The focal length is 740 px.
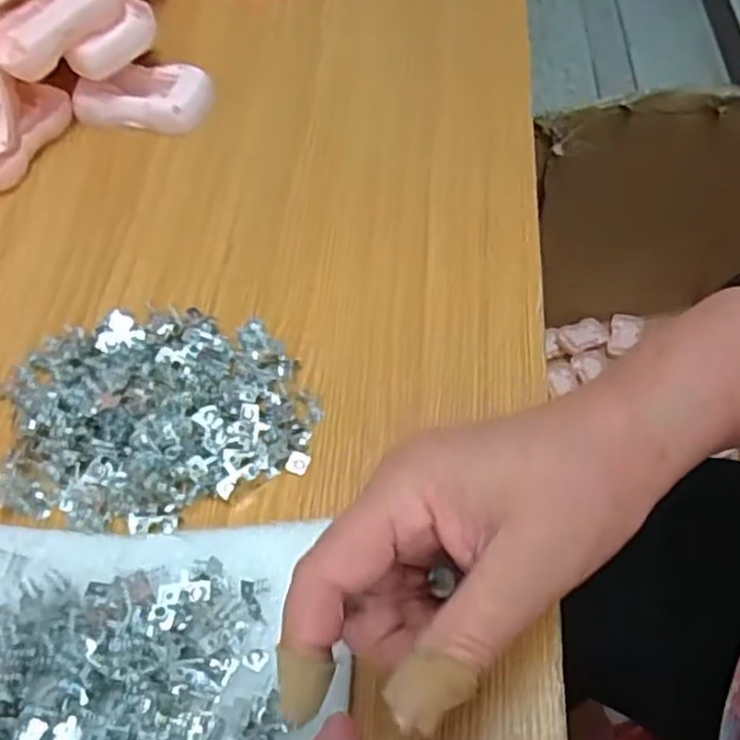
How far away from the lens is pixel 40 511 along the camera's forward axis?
1.198ft

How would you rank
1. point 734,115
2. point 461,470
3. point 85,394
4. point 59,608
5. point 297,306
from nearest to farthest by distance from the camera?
point 461,470
point 59,608
point 85,394
point 297,306
point 734,115

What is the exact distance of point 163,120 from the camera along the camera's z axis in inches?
20.97

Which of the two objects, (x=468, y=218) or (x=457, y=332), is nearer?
(x=457, y=332)

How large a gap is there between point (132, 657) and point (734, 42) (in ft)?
6.133

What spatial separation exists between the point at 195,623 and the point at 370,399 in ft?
0.455

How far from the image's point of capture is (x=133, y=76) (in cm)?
55.5

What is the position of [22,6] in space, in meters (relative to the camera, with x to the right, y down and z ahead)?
(-0.217, -0.226, 0.527)

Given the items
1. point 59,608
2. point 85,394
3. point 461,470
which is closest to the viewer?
point 461,470

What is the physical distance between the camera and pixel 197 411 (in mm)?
368

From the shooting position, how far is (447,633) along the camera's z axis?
20.5cm

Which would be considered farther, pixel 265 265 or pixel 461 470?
pixel 265 265

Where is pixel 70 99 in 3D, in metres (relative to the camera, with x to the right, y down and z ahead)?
(-0.199, -0.178, 0.548)

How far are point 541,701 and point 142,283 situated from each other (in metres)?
0.334

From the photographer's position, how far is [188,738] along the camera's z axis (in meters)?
0.278

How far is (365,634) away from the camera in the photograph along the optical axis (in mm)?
234

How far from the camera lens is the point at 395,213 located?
0.470 meters

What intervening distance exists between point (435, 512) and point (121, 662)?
16.2cm

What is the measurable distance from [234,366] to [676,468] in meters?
0.237

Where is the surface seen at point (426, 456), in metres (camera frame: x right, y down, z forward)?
(0.018, 0.027, 0.225)

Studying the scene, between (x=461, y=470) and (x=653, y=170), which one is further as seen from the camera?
(x=653, y=170)

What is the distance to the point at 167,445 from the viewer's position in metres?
0.362

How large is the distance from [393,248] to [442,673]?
0.291 metres
